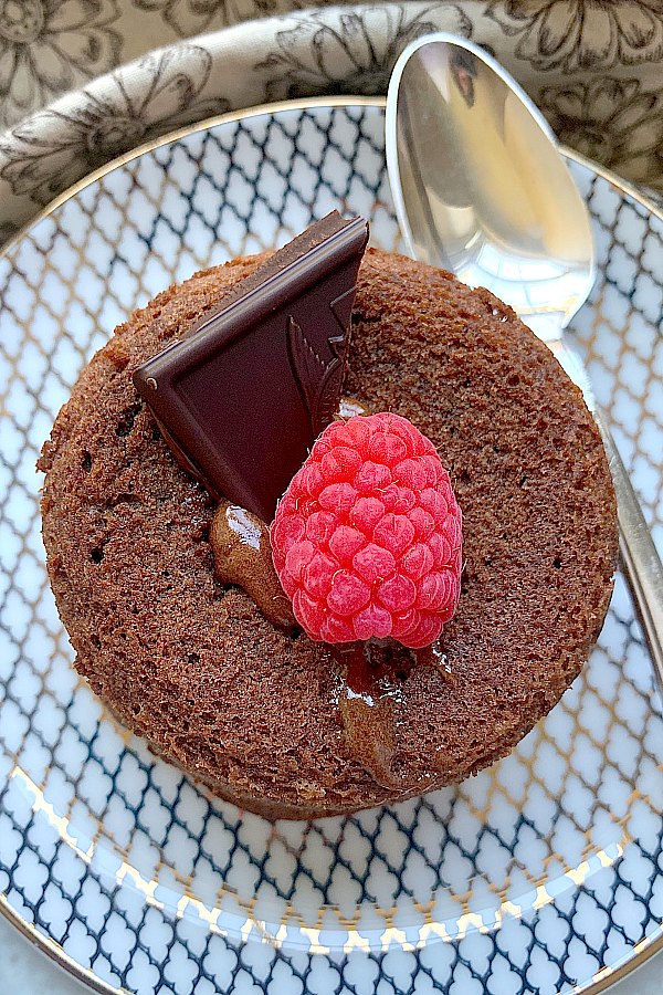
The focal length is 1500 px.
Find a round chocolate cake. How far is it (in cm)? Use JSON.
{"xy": [292, 680], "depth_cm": 18.9}
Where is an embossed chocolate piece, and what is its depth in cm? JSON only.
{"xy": [262, 368], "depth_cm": 18.5}
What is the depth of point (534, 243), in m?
0.22
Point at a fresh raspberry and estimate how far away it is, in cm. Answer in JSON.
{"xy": [369, 536], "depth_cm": 17.0}
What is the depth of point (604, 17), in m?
0.23
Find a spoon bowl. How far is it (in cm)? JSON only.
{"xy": [484, 181], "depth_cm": 22.0}
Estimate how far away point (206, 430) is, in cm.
18.3
